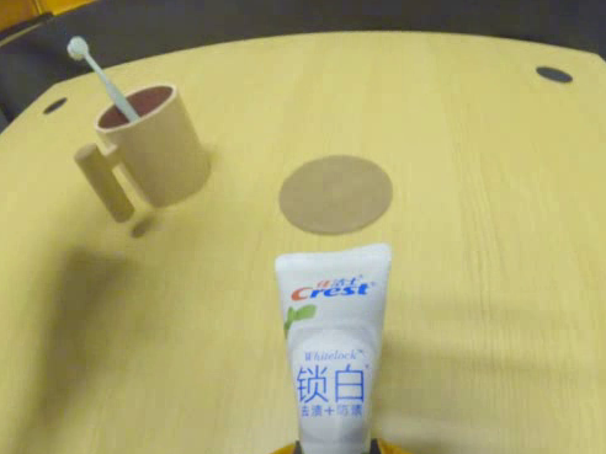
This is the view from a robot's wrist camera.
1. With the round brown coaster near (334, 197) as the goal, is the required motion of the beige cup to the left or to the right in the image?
Right
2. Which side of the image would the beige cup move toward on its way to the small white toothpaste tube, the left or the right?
Right
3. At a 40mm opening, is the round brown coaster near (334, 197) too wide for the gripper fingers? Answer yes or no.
Yes
